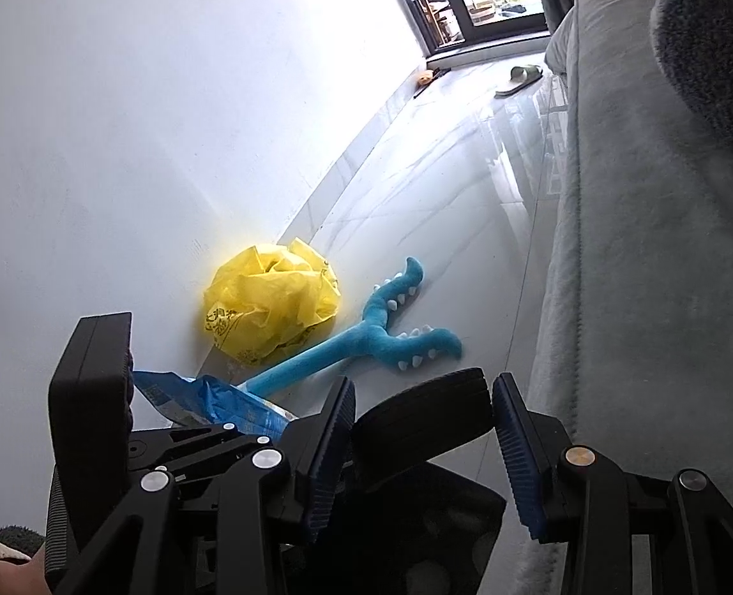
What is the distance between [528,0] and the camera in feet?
4.814

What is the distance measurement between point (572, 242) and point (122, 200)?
0.904 meters

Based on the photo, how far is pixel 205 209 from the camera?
3.110ft

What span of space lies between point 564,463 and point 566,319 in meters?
0.127

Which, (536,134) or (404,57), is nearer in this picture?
(536,134)

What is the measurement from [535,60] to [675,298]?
177.5cm

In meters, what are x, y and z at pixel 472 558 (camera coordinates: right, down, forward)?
(0.132, 0.369, 0.446)

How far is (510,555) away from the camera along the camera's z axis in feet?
0.441

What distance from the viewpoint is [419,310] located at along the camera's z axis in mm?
827

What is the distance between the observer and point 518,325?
0.682 meters

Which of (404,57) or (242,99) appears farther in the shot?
(404,57)

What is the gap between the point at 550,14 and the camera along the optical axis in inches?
46.54

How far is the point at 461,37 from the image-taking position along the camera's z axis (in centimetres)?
177.3

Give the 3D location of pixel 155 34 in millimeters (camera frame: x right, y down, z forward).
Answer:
(-583, -663, 743)

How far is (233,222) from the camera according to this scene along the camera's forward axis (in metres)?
1.019

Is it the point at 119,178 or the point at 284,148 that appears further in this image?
the point at 284,148

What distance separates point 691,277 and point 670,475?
0.096m

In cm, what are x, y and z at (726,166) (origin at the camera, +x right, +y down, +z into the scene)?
(21.9, -8.1, 15.5)

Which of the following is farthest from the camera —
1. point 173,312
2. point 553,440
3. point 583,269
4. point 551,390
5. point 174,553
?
point 173,312

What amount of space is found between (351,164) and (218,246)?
24.91 inches

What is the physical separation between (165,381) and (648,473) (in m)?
0.606

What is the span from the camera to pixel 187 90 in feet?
2.809

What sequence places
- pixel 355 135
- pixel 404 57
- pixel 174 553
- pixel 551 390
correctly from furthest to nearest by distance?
pixel 404 57 > pixel 355 135 > pixel 551 390 > pixel 174 553
